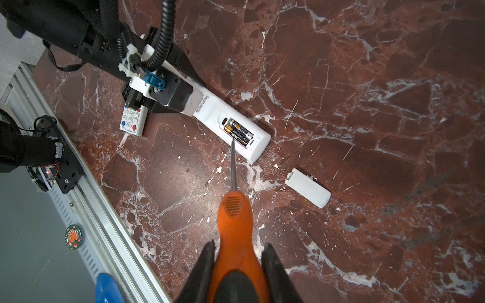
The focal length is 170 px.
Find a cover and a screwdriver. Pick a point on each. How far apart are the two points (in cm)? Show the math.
Cover: pixel (308, 187), depth ≈ 24.1 cm
Screwdriver: pixel (235, 218), depth ≈ 9.9 cm
Difference in the image plane ≈ 10.3 cm
Depth difference = 24.1 − 9.9 = 14.2 cm
Distance = √(difference in the image plane² + depth difference²) = √(10.3² + 14.2²) = 17.5 cm
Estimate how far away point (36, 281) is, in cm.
41.0
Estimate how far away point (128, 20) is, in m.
0.38
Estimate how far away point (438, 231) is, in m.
0.20
